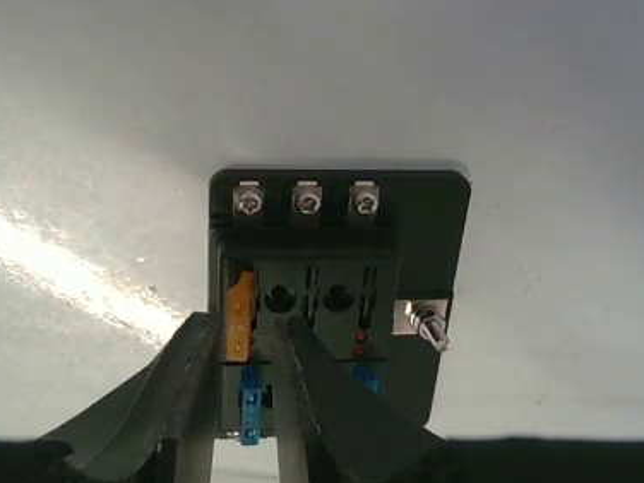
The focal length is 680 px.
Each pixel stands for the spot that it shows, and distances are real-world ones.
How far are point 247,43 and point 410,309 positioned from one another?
0.09 meters

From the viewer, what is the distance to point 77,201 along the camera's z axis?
0.560 ft

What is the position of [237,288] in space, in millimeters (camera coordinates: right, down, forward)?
(-22, 12, 168)

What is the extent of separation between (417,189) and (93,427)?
12.2 cm

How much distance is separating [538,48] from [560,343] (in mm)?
94

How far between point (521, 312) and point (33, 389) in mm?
149

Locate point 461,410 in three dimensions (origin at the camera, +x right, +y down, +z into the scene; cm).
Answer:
(4.5, 5.5, 22.4)

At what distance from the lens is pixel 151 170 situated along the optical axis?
0.17m

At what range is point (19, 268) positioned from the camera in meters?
0.17

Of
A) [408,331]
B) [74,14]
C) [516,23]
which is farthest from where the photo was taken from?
[408,331]

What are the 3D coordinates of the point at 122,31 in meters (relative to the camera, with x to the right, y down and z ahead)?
(-0.047, -0.050, 0.156)

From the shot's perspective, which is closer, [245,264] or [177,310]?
[245,264]

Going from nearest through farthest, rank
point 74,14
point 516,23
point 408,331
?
point 74,14 → point 516,23 → point 408,331

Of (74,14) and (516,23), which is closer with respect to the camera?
(74,14)

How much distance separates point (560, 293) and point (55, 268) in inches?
5.87

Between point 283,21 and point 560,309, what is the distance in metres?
0.12

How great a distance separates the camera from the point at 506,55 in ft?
0.58

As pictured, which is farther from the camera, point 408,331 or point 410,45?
point 408,331

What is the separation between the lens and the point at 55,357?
0.19 meters

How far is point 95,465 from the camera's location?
2.57 inches

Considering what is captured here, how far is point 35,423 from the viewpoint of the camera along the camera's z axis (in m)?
0.20

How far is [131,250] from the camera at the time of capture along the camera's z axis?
179mm

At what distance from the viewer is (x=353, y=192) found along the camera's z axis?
0.588 ft
